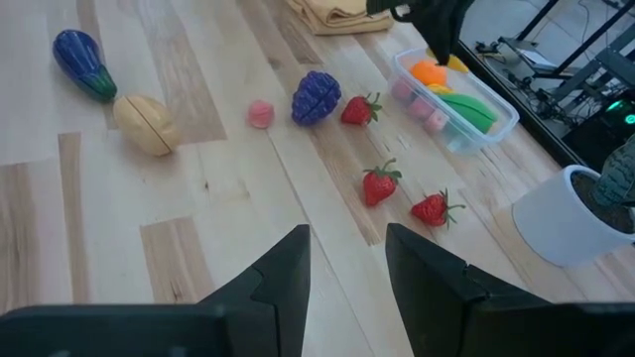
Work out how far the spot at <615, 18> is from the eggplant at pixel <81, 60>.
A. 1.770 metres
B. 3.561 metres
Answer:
B. 3.561 metres
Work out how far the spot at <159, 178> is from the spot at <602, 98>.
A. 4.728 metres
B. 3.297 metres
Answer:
B. 3.297 metres
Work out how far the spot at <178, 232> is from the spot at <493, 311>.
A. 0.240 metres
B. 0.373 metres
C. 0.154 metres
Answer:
A. 0.240 metres
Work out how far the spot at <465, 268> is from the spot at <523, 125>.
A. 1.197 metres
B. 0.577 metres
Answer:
B. 0.577 metres
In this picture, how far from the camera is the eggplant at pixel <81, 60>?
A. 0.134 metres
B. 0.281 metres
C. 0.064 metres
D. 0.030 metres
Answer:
B. 0.281 metres
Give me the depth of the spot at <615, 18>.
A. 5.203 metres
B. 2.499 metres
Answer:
B. 2.499 metres
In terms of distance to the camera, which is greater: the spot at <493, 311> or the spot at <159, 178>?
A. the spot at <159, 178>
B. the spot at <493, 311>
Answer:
A. the spot at <159, 178>
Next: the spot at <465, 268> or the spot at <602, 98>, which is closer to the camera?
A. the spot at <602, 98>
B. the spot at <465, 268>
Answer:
B. the spot at <465, 268>
